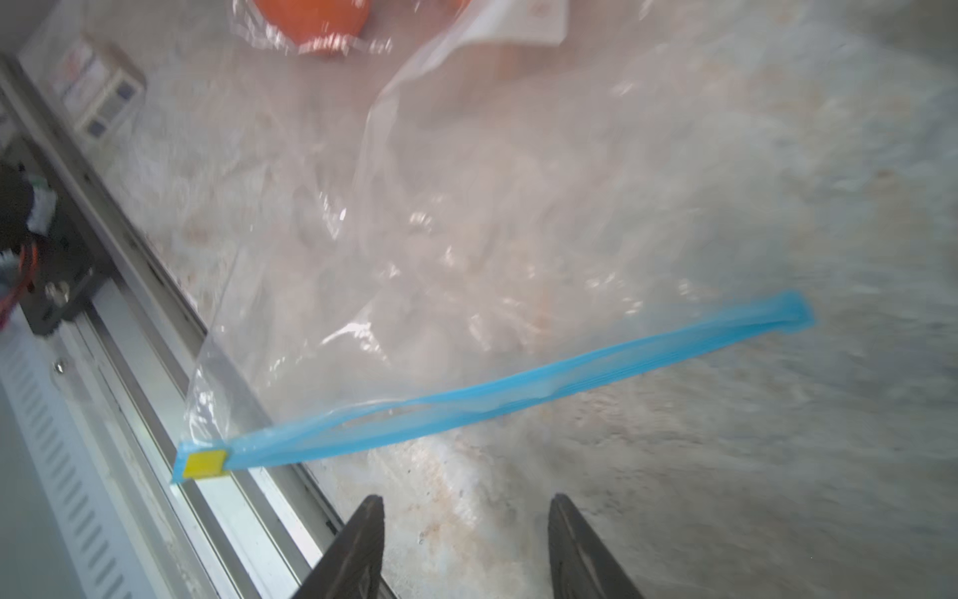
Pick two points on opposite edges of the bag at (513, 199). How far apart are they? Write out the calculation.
Actual size ≈ 30.2 cm
Opposite edges: (229, 281), (743, 133)
Size in pixels = sqrt((743 - 229)^2 + (281 - 133)^2) = 535 px
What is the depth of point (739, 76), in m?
0.17
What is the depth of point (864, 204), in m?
0.14
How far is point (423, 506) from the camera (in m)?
0.16
